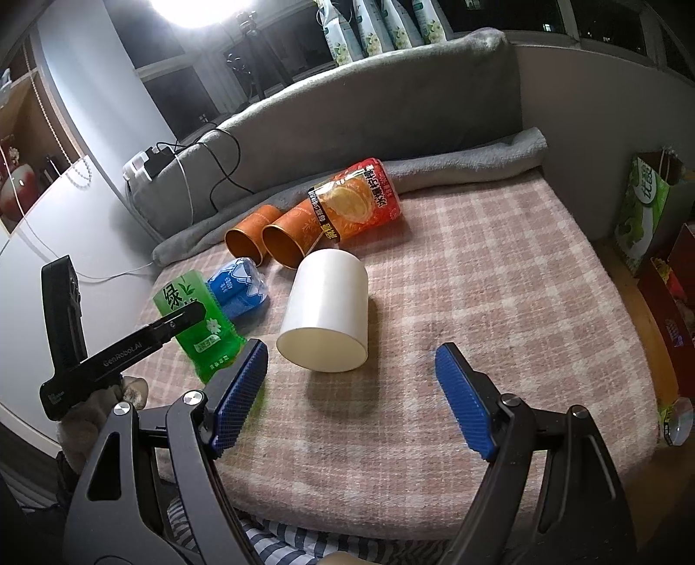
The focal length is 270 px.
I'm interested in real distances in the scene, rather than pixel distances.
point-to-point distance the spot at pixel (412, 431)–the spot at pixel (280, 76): 0.546 meters
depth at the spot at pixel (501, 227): 0.266 meters
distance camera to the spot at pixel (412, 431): 0.173 meters
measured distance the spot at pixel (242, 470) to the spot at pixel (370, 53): 0.671 meters
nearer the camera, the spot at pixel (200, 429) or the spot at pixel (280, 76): the spot at pixel (200, 429)
